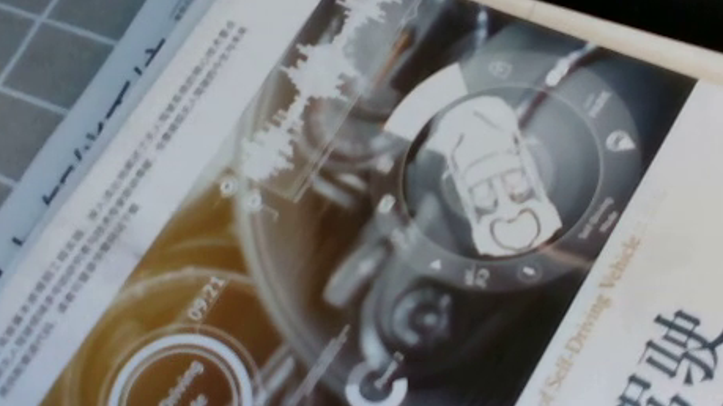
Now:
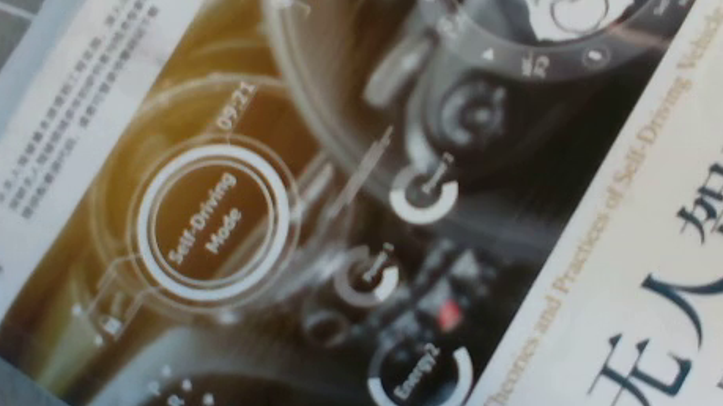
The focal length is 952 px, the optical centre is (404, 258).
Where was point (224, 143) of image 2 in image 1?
[194, 333]
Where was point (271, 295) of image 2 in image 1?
out of view
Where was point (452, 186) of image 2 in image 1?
[402, 382]
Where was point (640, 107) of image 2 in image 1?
[568, 320]
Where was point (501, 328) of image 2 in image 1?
out of view
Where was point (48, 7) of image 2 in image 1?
[26, 180]
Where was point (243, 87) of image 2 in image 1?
[213, 281]
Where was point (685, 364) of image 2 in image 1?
out of view
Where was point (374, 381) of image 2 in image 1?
out of view
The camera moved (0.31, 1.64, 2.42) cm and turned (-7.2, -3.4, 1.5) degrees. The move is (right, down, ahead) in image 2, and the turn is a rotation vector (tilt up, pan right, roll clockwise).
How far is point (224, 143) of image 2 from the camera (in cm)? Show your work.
In image 1: (194, 333)
Lens distortion: small
Without the rotation = (194, 333) rotated by (7.2, 3.4, -1.5) degrees = (253, 218)
Parallax in y = 218 - 143 = 75 px
Pixels from centre = 218 - 258 = -40 px
Depth = (focal length * move down - pixels from centre * move ahead) / parallax = (952 * 1.64 - (-40) * 2.42) / 75 = (1561.28 - (-96.8)) / 75 = 1658.08 / 75 = 22.1 cm
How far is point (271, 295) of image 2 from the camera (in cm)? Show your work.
In image 1: out of view, so can't triangulate
Depth by eye ~ 20.8 cm
